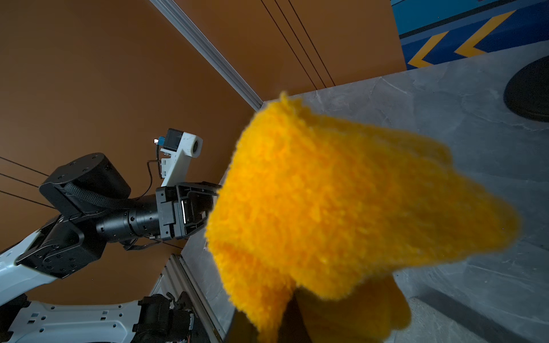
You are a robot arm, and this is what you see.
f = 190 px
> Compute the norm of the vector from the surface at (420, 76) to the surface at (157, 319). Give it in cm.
80.4 cm
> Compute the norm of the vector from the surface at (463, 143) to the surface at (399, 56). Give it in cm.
26.3 cm
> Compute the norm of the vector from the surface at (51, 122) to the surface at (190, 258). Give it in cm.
56.1 cm
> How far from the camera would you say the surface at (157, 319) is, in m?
0.451 m
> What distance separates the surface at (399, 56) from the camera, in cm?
47.3 cm
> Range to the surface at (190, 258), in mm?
691 mm
